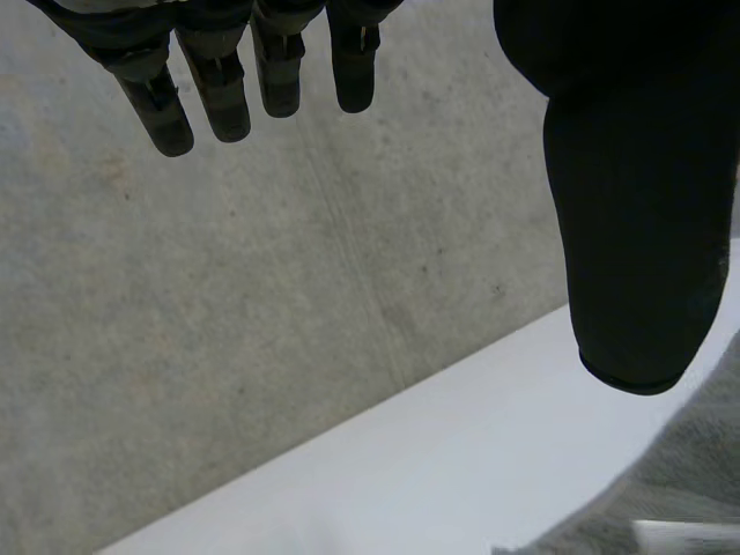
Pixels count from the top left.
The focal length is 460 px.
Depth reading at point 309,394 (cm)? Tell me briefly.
Point 309,394 sits about 61.5 centimeters away.

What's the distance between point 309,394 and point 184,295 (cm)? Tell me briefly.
Somewhere around 20.8 centimeters.

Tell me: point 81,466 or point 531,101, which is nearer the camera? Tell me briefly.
The closer one is point 81,466.

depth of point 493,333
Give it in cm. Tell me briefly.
About 72.6 centimeters from the camera.

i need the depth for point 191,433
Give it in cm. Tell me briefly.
Depth: 55.9 centimeters.

